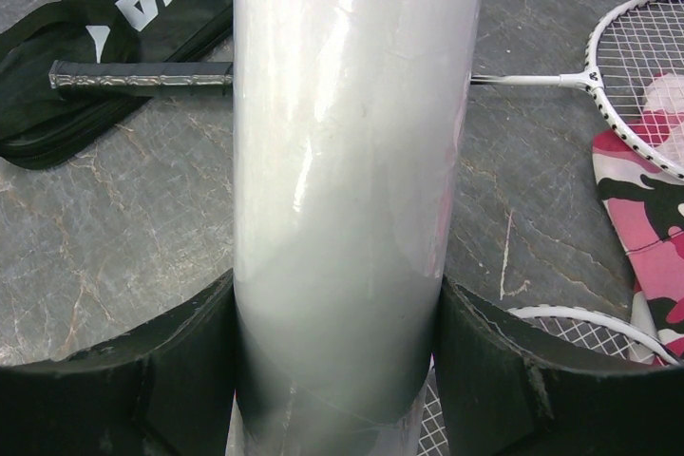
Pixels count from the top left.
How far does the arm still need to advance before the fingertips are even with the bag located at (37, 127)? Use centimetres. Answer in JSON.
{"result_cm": 17.9}

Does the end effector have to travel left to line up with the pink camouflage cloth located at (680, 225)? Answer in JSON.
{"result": false}

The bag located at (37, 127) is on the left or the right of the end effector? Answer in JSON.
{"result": "left"}

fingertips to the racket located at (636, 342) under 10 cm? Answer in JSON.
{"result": false}

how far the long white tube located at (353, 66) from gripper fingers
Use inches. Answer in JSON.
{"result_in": 3.2}

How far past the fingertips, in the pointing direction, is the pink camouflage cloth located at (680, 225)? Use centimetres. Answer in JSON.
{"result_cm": 9.0}

